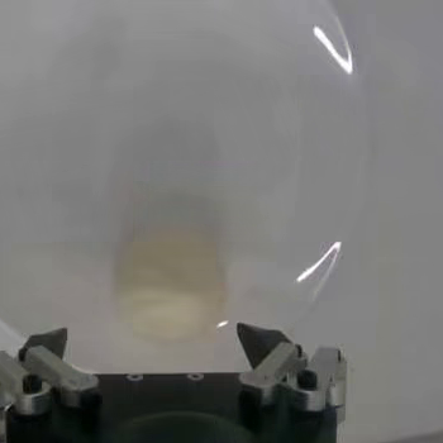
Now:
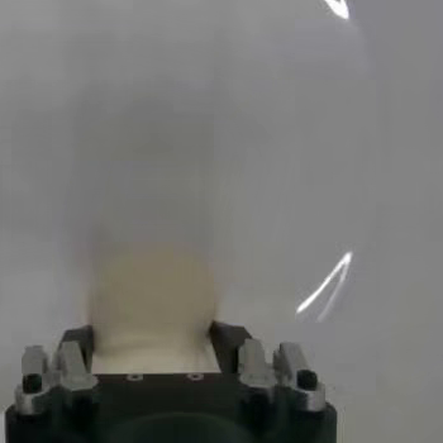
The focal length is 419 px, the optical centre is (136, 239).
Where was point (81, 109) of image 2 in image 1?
[129, 117]
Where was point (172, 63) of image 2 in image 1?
[204, 86]
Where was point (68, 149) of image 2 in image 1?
[116, 149]
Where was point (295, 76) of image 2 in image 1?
[302, 104]
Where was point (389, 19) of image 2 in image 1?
[383, 62]
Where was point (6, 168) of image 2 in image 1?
[66, 160]
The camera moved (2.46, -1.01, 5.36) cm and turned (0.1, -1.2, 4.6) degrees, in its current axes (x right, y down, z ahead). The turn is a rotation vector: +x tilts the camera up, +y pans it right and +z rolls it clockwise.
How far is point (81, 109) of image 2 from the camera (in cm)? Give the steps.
Same point in image 1: (129, 117)
Lens distortion: small
With the camera's turn undone = (129, 117) rotated by (-0.1, 1.2, -4.6) degrees = (128, 118)
Shift in x = 128 - 81 = 47 px
Pixels from centre = 128 - 136 = -8 px
Depth = (focal length * move right - pixels from centre * move ahead) / shift = (419 * 2.46 - (-8) * 5.36) / 47 = (1030.74 - (-42.88)) / 47 = 1073.62 / 47 = 22.8 cm
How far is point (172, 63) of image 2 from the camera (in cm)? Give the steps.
Same point in image 1: (204, 86)
Lens distortion: small
With the camera's turn undone = (204, 86) rotated by (-0.1, 1.2, -4.6) degrees = (200, 81)
Shift in x = 200 - 172 = 28 px
Pixels from centre = 200 - 136 = 64 px
Depth = (focal length * move right - pixels from centre * move ahead) / shift = (419 * 2.46 - 64 * 5.36) / 28 = (1030.74 - 343.04) / 28 = 687.7 / 28 = 24.6 cm
